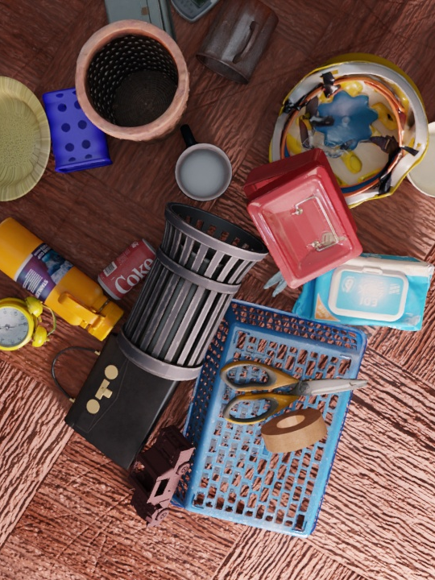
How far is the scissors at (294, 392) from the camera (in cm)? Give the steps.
Edges: (228, 386), (367, 380)
True span parallel to the image plane ≈ 20.9 cm
Span in pixels = √((367 − 228)² + (386 − 380)²) = 139 px
Focal length ≈ 740 px
Distance = focal length × true span ÷ span in pixels = 740 × 20.9 ÷ 139 = 111.3 cm
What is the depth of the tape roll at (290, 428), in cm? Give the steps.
Edges: (263, 440), (324, 421)
True span parallel to the image plane ≈ 9.4 cm
Span in pixels = √((324 − 263)² + (440 − 421)²) = 64 px
Distance = focal length × true span ÷ span in pixels = 740 × 9.4 ÷ 64 = 108.7 cm
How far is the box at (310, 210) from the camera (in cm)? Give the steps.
Edges: (276, 160), (325, 272)
True span parallel to the image plane ≈ 17.8 cm
Span in pixels = √((325 − 276)² + (272 − 160)²) = 122 px
Distance = focal length × true span ÷ span in pixels = 740 × 17.8 ÷ 122 = 108.0 cm
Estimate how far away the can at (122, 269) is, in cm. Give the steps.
Edges: (103, 291), (153, 247)
True span parallel to the image plane ≈ 10.4 cm
Span in pixels = √((153 − 103)² + (291 − 247)²) = 67 px
Distance = focal length × true span ÷ span in pixels = 740 × 10.4 ÷ 67 = 114.9 cm
